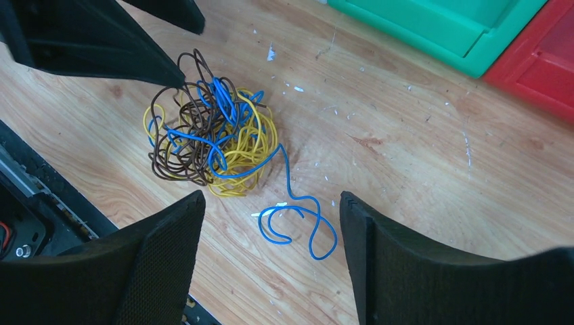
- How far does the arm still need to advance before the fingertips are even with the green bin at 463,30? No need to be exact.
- About 94 mm
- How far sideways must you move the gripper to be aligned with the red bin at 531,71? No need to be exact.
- Right 150 mm
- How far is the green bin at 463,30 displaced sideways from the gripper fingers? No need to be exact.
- Right 116 mm
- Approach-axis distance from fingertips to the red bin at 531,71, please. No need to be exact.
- About 68 mm
